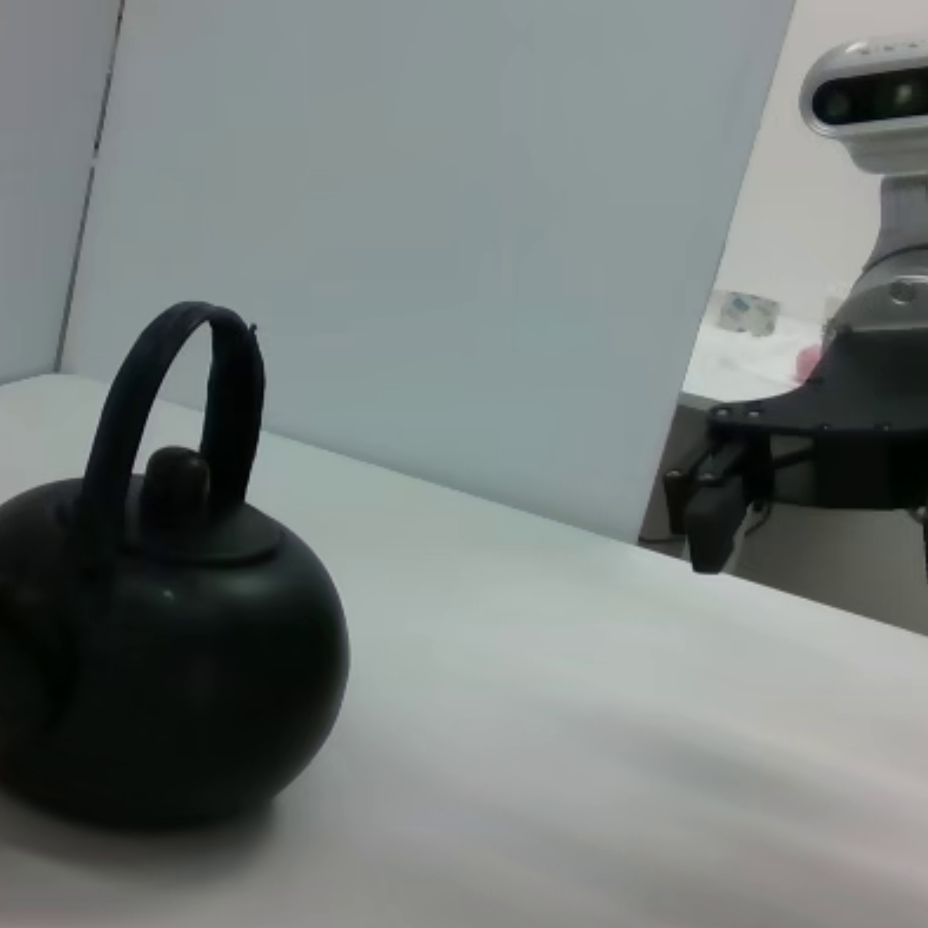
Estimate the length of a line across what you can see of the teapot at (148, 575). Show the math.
Physical size ≈ 11.9 cm
Edges: (46, 486), (328, 731)
Apparent size = sqrt((328 - 46)^2 + (731 - 486)^2) = 374 px
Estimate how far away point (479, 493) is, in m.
0.898
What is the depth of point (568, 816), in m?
0.505
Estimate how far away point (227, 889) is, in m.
0.420
